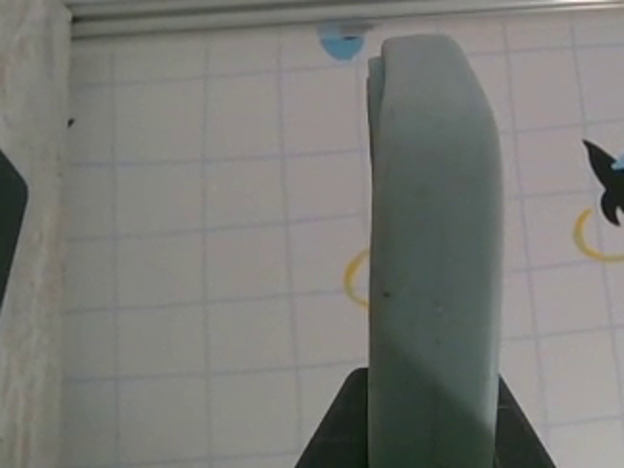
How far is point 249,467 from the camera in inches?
29.88

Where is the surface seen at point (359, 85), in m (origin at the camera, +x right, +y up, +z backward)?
(0.051, 0.158, -0.795)

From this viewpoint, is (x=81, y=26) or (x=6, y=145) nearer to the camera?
(x=6, y=145)

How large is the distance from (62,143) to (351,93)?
0.940 ft

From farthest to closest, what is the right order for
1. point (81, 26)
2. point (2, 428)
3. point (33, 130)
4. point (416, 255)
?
point (81, 26)
point (33, 130)
point (2, 428)
point (416, 255)

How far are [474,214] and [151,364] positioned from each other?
29.13 inches

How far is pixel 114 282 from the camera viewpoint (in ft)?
2.594

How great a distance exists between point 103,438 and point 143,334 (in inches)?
3.98

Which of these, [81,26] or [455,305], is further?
[81,26]

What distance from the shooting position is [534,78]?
2.560 ft

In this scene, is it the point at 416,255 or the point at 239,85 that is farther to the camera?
the point at 239,85

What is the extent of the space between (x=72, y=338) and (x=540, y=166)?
49.9 centimetres

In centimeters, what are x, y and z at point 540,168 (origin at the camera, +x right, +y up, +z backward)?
(24.0, 6.8, -77.0)

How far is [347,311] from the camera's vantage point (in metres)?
0.770

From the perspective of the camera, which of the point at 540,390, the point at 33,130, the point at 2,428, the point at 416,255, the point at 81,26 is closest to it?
the point at 416,255

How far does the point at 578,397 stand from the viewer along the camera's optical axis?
0.742 meters

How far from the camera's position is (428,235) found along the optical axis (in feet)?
0.225

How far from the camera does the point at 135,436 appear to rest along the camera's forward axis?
0.770 meters

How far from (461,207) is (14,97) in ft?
2.062

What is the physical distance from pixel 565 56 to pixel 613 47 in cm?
5.6

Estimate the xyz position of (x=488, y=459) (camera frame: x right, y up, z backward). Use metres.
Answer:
(0.017, -0.021, -0.071)

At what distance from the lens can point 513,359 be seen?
0.751 m

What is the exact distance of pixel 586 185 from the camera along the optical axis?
2.506 ft
